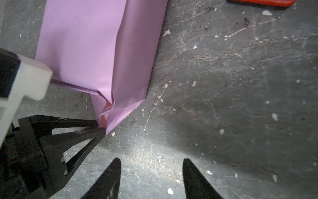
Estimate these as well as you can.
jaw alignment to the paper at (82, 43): 6.5 centimeters to the left; 8.5 centimeters up
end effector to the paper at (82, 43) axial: 5.6 centimeters
